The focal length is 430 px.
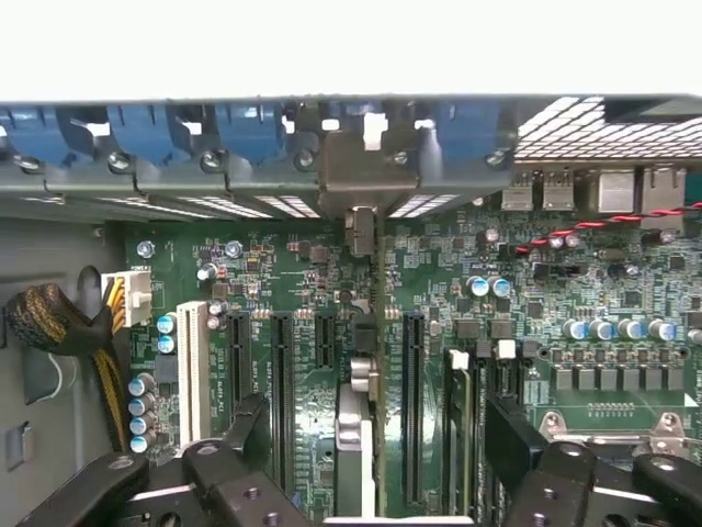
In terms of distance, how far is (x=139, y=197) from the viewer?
0.109 meters

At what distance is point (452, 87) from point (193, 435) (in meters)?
0.194

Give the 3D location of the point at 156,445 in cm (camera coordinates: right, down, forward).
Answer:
(-9.4, 8.5, 20.7)

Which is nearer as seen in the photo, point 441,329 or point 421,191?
point 421,191

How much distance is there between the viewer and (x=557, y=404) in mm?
206

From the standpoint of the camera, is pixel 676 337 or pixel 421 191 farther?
pixel 676 337

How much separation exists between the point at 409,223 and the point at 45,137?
0.488 feet

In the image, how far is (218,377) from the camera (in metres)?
0.206

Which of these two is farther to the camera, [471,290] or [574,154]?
[471,290]

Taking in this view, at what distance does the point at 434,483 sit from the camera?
8.15 inches

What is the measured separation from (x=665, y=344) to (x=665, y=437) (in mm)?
44

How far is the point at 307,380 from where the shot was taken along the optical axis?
0.206 meters

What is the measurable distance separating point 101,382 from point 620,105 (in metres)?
0.213

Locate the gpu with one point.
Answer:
(362, 428)

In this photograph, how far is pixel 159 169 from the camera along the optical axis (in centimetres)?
9.4

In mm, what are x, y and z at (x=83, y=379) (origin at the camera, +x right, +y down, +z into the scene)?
(-115, 48, 184)

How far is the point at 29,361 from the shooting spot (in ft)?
0.503

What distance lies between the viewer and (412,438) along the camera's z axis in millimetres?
204
